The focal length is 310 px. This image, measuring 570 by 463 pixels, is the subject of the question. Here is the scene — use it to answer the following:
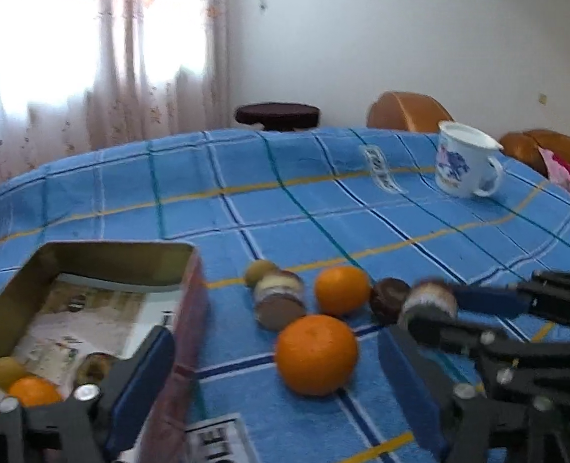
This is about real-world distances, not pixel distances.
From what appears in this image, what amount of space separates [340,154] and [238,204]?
0.560ft

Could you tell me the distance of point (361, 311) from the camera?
0.698ft

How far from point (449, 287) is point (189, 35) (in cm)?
216.6

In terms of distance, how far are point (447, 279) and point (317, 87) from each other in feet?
7.847

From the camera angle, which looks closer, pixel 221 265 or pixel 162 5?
pixel 221 265

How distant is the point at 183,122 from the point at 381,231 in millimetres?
1910

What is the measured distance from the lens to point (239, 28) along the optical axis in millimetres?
2098

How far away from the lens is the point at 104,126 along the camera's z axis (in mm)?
1133

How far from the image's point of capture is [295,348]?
14.9 centimetres

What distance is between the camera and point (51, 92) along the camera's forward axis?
0.818m

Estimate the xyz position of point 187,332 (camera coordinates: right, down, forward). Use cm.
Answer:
(-5.4, 5.6, 15.8)

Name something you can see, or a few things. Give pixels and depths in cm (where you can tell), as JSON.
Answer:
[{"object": "small yellow fruit", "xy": [7, 368]}, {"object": "pink tin box", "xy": [184, 322], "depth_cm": 15.5}, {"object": "stool", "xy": [277, 114], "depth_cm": 194.3}, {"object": "layered cup", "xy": [279, 296], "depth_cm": 18.5}, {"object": "small yellow-brown fruit", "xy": [259, 271], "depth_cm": 21.5}, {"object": "dark round fruit", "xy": [389, 299], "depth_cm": 19.2}]

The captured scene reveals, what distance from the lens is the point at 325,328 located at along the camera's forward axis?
0.518ft

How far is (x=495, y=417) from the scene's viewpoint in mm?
54

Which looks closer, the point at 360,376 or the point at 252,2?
the point at 360,376

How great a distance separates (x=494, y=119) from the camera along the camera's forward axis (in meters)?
2.105

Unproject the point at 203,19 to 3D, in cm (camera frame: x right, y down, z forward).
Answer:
(-55.8, -152.0, 173.6)

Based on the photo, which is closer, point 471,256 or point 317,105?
point 471,256
